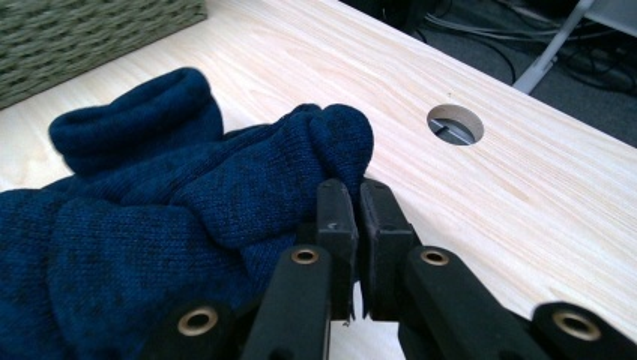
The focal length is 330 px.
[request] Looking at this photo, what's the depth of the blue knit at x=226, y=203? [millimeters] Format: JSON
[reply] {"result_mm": 113}
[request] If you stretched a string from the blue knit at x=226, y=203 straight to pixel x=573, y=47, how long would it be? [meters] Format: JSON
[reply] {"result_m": 1.963}
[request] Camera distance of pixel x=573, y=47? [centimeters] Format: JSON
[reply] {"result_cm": 151.3}
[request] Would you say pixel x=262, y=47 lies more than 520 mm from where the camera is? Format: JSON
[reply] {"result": false}
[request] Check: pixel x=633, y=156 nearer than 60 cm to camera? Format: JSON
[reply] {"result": true}
